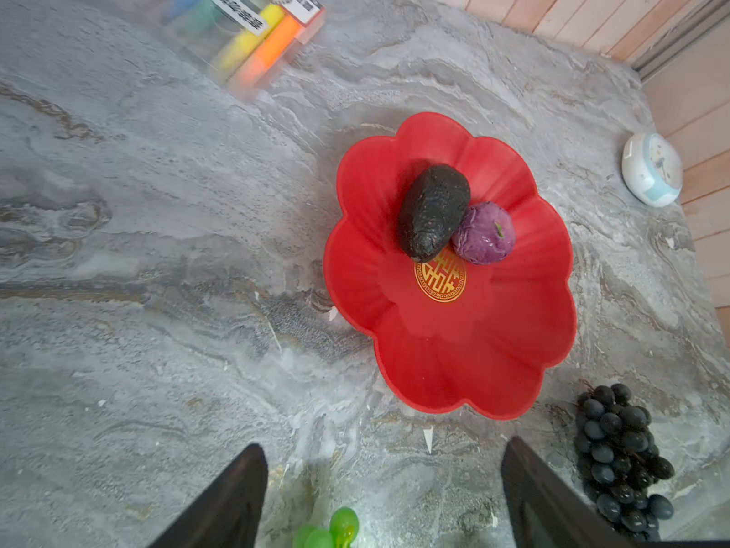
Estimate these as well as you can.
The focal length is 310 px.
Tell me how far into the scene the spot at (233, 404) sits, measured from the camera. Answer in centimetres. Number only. 22.4
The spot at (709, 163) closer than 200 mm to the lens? No
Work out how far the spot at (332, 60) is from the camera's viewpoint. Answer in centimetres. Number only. 32.4
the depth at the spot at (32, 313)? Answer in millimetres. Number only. 205
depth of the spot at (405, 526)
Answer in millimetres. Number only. 237
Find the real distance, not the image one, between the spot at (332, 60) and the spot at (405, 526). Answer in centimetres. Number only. 40.8
